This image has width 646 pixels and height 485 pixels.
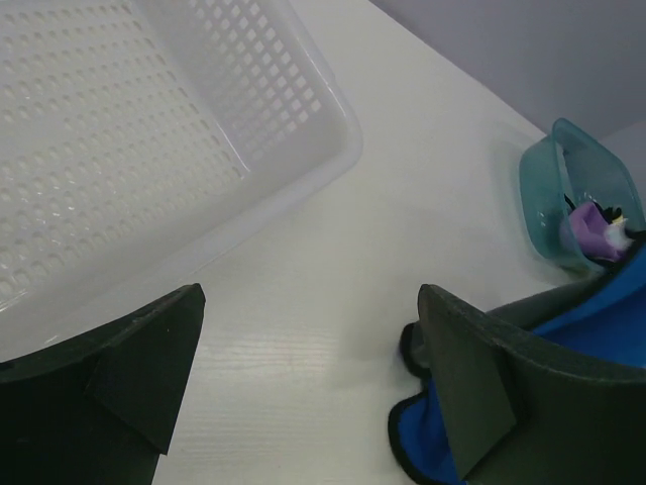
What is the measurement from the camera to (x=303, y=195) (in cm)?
23.6

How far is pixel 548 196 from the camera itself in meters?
0.592

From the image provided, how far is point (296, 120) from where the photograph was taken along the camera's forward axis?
12.16 inches

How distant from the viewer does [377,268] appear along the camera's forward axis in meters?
0.398

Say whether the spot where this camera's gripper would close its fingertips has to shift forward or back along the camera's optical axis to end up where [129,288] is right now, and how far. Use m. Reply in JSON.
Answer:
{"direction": "forward", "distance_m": 0.020}

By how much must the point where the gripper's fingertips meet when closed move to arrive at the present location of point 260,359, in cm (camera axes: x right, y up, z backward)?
(-4.3, -6.8, -14.9)

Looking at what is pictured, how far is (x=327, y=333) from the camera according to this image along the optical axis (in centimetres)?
34.1

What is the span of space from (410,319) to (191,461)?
240 millimetres

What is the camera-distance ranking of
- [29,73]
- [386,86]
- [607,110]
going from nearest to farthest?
[29,73], [386,86], [607,110]

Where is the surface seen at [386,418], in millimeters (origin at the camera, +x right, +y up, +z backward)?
(54, -153, -352)

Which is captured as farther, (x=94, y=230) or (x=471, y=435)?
(x=94, y=230)

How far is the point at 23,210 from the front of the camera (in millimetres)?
235

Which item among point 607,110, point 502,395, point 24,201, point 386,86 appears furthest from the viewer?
point 607,110

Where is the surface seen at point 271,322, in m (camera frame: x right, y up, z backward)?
(-0.043, -0.059, -0.312)

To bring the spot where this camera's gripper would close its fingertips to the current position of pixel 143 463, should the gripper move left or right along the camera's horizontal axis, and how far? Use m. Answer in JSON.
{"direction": "left", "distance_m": 0.042}

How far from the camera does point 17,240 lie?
0.754 ft

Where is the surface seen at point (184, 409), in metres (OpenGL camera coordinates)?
(-0.093, -0.106, -0.257)

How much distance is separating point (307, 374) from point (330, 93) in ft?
0.715

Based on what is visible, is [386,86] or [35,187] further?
[386,86]

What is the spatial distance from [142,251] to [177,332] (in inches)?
6.61

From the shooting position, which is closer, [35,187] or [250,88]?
[35,187]

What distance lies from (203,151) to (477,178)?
0.402 m

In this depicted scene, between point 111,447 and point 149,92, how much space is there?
29.0cm

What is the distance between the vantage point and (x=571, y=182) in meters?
0.795

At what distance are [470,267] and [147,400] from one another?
0.452 metres

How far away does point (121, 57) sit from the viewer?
0.300 meters

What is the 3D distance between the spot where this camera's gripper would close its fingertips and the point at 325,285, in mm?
205
